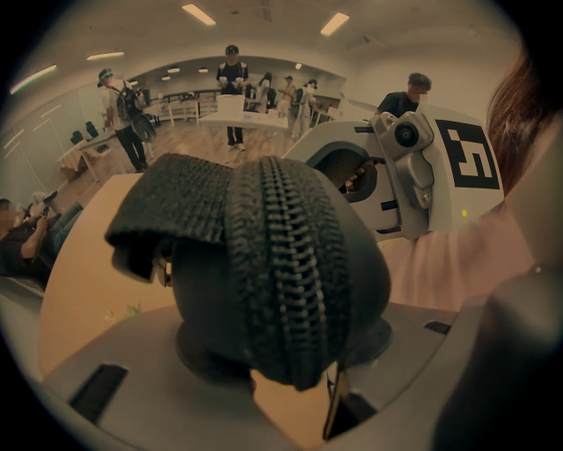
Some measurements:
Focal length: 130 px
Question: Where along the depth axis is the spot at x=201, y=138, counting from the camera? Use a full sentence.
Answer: The spot at x=201, y=138 appears at a camera distance of 2.29 m.

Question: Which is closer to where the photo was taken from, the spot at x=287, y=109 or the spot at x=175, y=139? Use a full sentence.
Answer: The spot at x=287, y=109 and the spot at x=175, y=139 differ in depth, and the closer of them is the spot at x=287, y=109.

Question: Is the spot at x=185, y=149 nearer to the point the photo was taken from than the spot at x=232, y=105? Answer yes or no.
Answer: no

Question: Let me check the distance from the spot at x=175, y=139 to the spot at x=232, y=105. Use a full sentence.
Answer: The estimated distance from the spot at x=232, y=105 to the spot at x=175, y=139 is 2.24 m.

